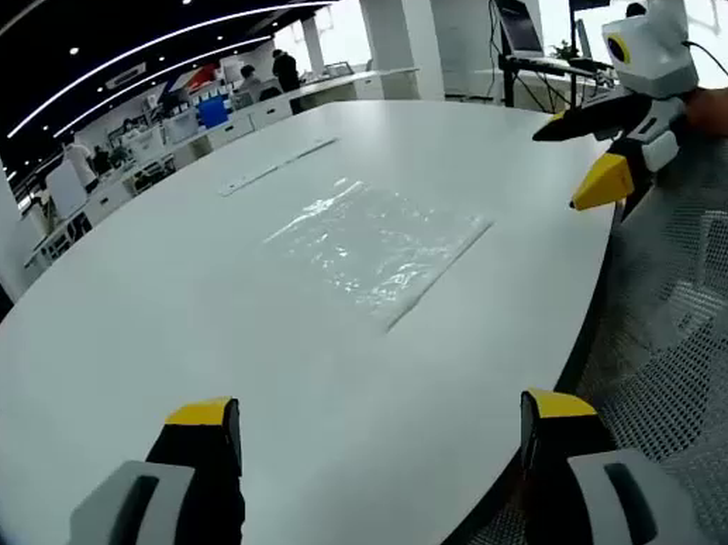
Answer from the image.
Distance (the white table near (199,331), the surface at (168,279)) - 0.14 m
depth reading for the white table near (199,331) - 0.25 m
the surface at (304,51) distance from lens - 5.20 m
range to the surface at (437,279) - 0.25 m
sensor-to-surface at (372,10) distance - 3.37 m
